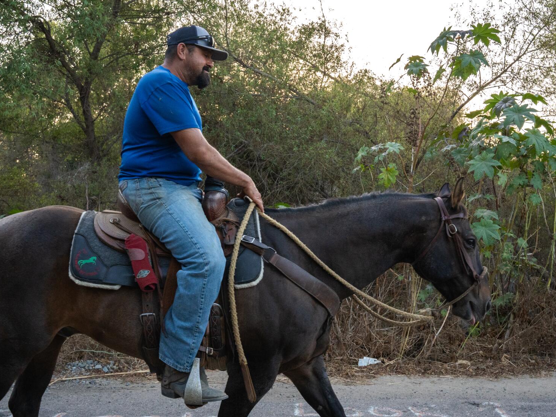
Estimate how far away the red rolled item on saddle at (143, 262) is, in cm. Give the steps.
Edge pixels: (133, 233), (150, 291)
True size ~ 32.2 cm
Apparent size = sqrt((150 - 133)**2 + (291 - 233)**2) = 60 px
Focal length ~ 560 px
Distance from the camera = focal length * true size / apparent size = 560 * 32.2 / 60 = 300.5 cm
